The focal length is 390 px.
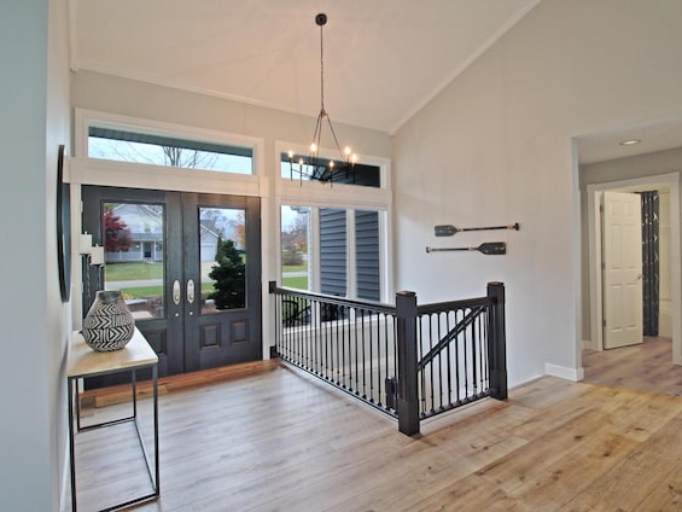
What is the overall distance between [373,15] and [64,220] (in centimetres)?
348

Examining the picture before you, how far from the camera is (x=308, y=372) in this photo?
4.38 meters

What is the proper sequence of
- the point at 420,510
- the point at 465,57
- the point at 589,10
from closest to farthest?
1. the point at 420,510
2. the point at 589,10
3. the point at 465,57

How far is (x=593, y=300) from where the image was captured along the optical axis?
538 cm

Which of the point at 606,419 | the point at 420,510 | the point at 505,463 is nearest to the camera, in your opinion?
the point at 420,510

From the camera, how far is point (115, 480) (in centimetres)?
243

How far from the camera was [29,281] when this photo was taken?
1.46m

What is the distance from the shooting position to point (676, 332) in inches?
182

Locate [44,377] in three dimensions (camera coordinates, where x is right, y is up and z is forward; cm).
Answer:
(-115, -47, 149)

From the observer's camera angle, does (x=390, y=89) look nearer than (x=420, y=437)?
No

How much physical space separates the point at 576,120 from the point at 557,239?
124cm

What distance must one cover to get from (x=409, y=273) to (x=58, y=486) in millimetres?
4916

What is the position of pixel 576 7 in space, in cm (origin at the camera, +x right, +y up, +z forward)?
(238, 251, 392)

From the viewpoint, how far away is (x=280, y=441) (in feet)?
9.32

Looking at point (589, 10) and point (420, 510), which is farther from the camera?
point (589, 10)

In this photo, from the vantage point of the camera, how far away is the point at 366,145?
6.01 metres

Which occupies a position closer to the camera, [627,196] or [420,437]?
[420,437]

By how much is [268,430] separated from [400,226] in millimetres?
3991

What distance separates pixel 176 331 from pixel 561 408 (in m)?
3.93

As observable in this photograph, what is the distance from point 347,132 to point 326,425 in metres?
4.22

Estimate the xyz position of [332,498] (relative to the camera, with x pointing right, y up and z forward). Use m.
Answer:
(-0.05, -1.36, 2.18)

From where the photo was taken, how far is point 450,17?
4.19 m

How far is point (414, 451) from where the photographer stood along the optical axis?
2640mm
